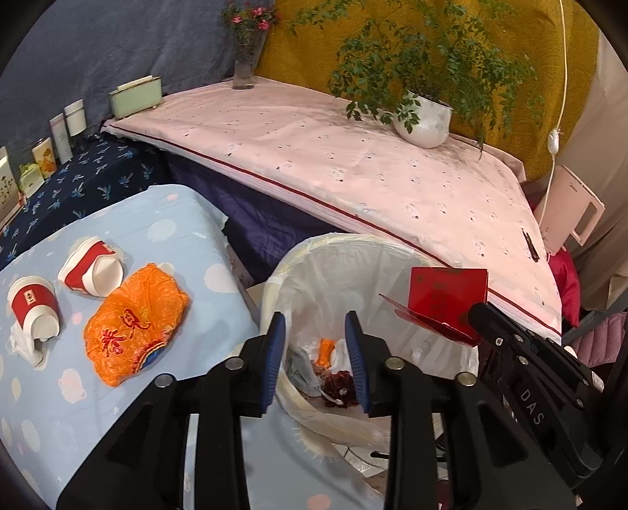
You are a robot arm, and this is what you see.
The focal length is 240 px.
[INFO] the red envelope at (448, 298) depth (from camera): 164mm
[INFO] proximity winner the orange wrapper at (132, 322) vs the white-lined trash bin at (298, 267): the orange wrapper
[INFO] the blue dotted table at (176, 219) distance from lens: 307mm
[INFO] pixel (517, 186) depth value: 539mm
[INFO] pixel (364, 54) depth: 425mm
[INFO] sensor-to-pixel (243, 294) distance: 266mm
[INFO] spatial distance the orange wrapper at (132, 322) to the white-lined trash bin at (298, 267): 191mm
